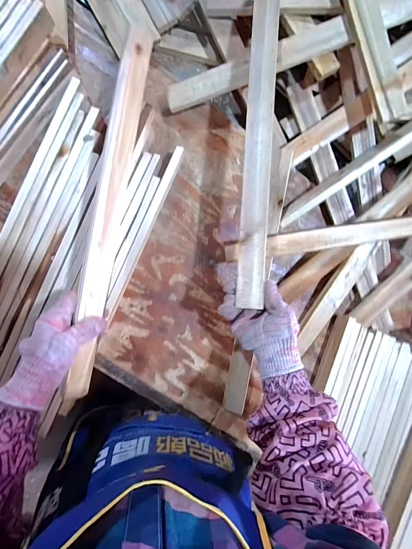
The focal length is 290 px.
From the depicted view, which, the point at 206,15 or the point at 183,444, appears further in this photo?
the point at 206,15

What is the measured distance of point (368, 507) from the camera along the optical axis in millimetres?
295

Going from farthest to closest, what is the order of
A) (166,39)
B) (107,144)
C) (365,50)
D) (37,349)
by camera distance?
(166,39), (365,50), (107,144), (37,349)

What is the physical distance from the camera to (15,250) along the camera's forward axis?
471 millimetres

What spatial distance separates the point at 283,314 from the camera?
1.327 feet

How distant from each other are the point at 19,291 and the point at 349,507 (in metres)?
0.53

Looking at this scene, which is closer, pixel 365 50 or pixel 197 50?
pixel 365 50

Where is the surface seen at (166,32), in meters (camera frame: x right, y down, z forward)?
(-0.071, -0.437, 0.515)

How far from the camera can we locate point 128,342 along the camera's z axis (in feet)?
1.75

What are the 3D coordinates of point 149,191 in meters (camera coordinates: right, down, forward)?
(-0.098, -0.145, 0.498)

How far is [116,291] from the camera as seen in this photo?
490mm

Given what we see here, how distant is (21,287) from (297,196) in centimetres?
51.8

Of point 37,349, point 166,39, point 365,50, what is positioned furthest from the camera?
point 166,39

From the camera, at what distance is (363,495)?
0.974ft

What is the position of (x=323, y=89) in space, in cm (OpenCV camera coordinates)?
(22.1, -34.9, 54.0)

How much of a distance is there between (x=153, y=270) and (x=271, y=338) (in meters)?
0.25

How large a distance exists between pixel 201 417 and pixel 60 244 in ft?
1.34

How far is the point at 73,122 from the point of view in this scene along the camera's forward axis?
1.578ft

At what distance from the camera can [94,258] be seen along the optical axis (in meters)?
0.40

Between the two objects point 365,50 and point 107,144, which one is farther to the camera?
point 365,50

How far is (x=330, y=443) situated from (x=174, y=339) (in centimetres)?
30.0

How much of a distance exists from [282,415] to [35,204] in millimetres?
499

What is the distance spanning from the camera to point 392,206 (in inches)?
20.04
